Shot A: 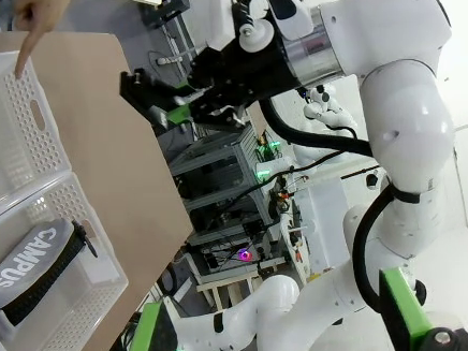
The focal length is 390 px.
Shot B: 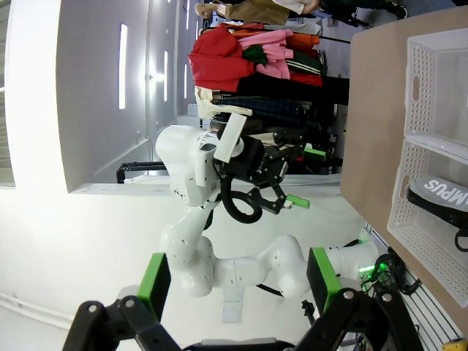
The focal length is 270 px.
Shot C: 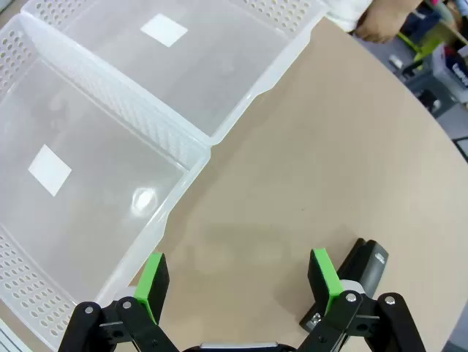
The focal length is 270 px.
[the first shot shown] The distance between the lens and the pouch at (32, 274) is 453 millimetres.
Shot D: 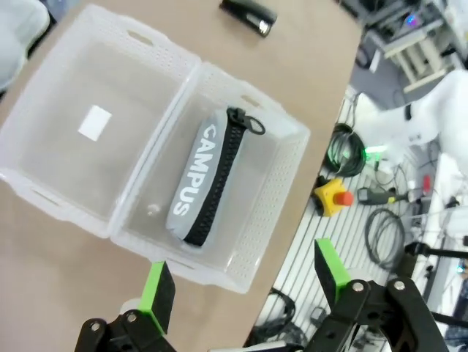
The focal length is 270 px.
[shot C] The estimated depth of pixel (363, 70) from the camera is 316 millimetres.
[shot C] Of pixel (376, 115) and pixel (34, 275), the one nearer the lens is pixel (34, 275).
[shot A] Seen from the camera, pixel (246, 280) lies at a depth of 2950 millimetres.
